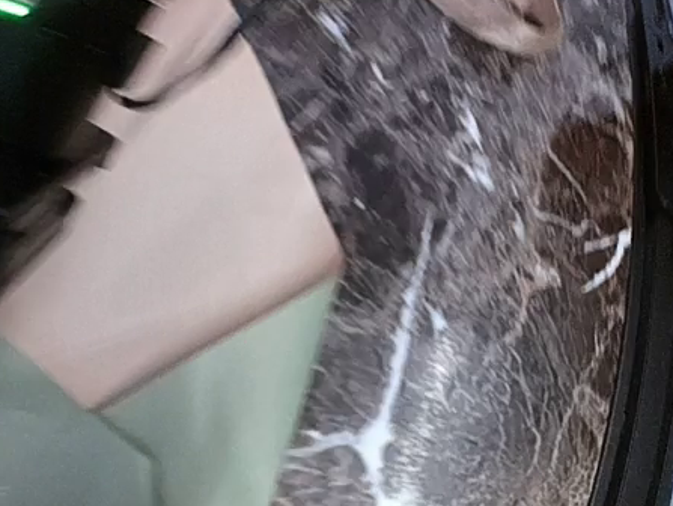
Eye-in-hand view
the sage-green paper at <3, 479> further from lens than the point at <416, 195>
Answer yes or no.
no

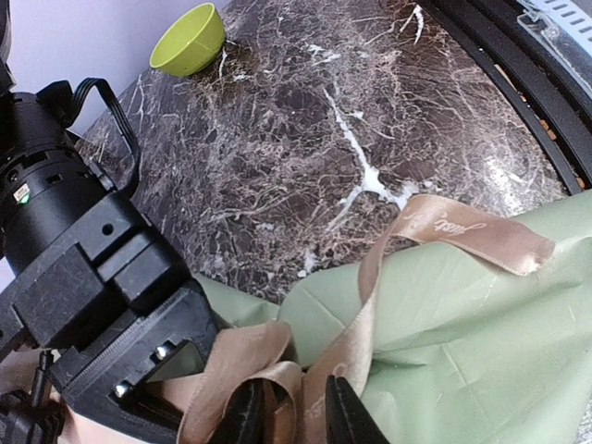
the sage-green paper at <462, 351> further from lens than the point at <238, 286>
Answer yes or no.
no

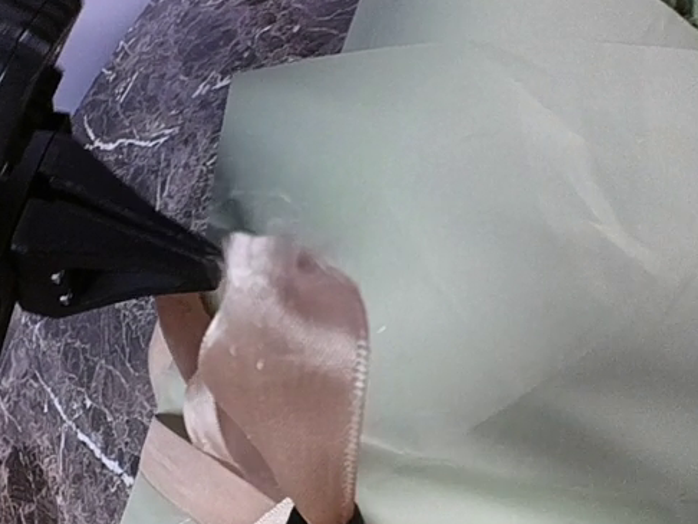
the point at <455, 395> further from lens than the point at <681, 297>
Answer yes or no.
yes

